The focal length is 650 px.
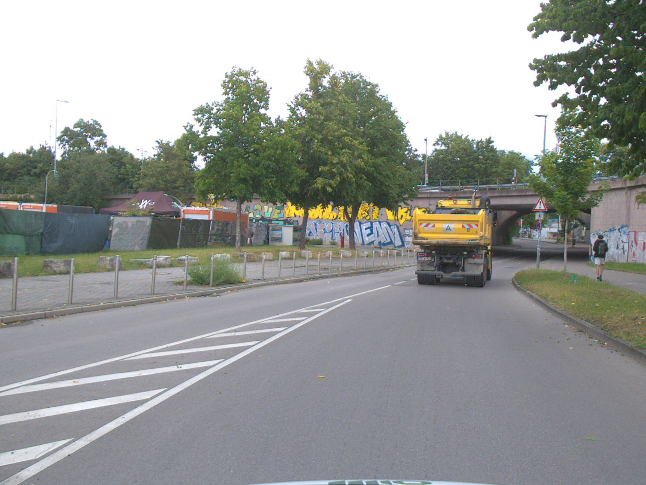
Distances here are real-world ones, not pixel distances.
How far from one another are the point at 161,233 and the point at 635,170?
94.9 feet

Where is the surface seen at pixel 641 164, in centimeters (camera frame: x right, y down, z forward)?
(625, -145, 1259)

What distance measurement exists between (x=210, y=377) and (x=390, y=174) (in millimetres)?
43198

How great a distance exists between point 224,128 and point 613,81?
25.2m

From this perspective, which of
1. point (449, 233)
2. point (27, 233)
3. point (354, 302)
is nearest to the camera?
point (354, 302)

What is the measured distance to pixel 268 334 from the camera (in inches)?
425

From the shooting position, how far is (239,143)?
3560 cm

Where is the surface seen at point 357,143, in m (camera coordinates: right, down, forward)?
(2.38, -6.40, 44.22)

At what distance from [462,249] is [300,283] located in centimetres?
588

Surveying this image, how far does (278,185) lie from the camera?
37044 mm

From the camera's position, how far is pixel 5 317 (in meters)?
11.2

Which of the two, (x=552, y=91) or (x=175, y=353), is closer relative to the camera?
(x=175, y=353)

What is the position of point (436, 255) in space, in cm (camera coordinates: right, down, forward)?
(409, 45, 2341)

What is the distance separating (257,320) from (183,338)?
2.66 m

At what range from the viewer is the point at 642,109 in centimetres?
1040

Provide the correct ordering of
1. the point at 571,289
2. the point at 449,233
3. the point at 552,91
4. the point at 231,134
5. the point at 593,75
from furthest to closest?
the point at 231,134 → the point at 449,233 → the point at 571,289 → the point at 552,91 → the point at 593,75

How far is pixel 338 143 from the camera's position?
44.7 m

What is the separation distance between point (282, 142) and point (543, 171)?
14139 millimetres

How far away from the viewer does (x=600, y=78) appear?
10.9 m

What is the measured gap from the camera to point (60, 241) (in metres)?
29.4

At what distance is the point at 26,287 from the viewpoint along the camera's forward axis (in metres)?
16.8

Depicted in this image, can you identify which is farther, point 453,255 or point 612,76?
point 453,255

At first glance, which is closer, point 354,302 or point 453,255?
point 354,302
